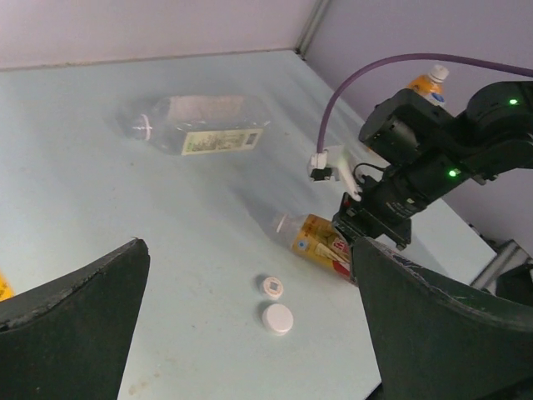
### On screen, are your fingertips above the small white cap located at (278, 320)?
Yes.

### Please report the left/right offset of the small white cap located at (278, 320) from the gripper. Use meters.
0.036 m to the right.

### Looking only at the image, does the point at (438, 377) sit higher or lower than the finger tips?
Lower.

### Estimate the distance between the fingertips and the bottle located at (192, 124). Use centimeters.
44.7 cm.

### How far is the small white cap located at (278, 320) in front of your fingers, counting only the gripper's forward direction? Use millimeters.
94 mm.

